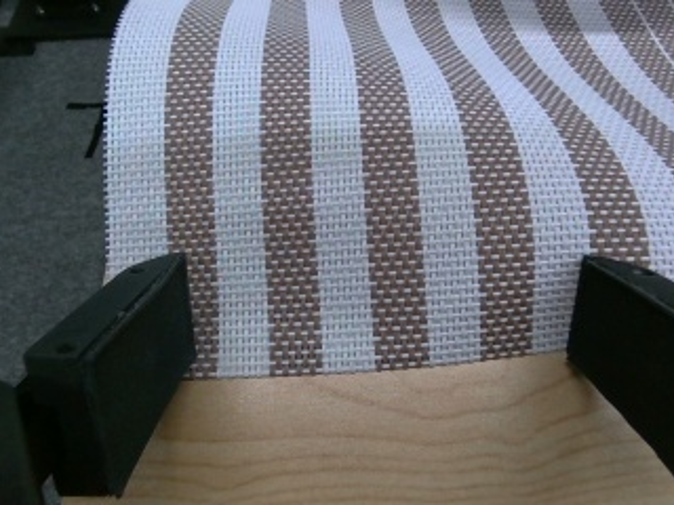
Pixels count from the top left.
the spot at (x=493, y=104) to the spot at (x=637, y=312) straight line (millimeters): 67
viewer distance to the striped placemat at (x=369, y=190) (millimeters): 106
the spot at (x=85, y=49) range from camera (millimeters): 1194
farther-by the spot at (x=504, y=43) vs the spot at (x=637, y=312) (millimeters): 74
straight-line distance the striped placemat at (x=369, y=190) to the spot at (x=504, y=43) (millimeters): 82
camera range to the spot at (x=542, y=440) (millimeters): 95
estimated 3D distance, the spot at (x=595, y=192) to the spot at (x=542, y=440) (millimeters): 57
